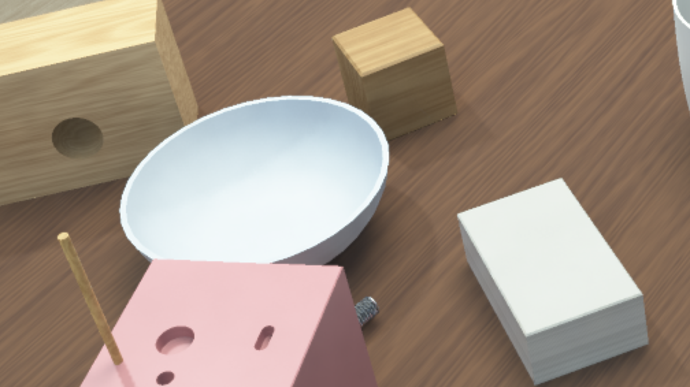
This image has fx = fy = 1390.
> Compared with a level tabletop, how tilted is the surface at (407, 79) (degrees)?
90
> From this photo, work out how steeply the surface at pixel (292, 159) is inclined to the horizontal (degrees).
41
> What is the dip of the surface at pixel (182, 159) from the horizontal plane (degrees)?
63
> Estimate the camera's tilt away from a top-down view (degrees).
53
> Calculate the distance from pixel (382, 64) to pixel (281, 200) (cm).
9
